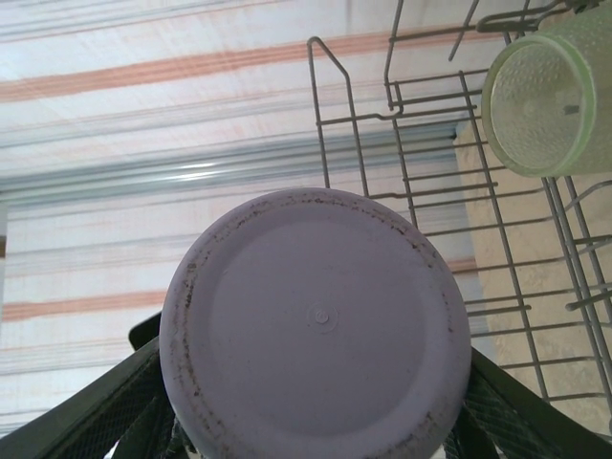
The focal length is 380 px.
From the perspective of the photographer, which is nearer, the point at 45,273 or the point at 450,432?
the point at 450,432

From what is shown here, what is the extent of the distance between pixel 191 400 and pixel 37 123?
2.171 ft

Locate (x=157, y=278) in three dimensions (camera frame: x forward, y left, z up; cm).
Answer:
(75.2, 29.3, -10.3)

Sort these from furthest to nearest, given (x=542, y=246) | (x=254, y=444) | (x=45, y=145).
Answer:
(x=45, y=145), (x=542, y=246), (x=254, y=444)

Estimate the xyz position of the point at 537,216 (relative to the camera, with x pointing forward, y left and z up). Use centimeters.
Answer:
(44.1, -27.6, 1.2)

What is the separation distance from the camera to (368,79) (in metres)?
0.54

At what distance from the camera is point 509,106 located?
166 mm

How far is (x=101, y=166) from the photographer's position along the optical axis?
747 millimetres

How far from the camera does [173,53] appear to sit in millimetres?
452

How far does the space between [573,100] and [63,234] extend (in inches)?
34.82

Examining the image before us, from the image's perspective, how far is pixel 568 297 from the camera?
1.311ft

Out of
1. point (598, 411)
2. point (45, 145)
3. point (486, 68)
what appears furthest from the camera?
point (45, 145)

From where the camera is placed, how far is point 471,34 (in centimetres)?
46.3

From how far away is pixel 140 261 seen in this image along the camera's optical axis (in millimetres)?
761

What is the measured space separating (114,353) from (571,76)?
2.680 feet

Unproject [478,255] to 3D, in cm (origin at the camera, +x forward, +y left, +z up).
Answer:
(62.9, -29.3, -4.8)

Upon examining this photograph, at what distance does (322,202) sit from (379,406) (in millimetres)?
46

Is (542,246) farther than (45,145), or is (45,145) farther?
(45,145)

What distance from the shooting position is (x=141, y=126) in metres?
0.61

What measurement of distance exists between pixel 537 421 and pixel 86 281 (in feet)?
2.80

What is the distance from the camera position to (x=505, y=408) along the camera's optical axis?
68mm

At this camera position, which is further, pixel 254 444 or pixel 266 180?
pixel 266 180

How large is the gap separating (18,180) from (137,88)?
44.1 centimetres
